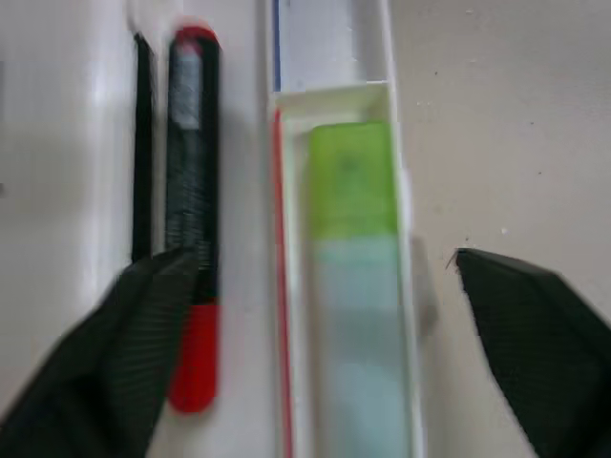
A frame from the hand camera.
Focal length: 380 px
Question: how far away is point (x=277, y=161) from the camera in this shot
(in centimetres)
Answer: The depth is 12.6 cm.

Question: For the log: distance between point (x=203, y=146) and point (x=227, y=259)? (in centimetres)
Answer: They're about 3.8 cm apart.

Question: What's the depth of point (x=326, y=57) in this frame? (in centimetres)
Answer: 13.1 cm from the camera.

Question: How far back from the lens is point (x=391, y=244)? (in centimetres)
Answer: Estimated at 11.3 cm.

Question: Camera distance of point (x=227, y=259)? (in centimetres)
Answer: The camera is 12.5 cm from point (x=227, y=259).

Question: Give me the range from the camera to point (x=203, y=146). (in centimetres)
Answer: I'd say 12.5 cm.

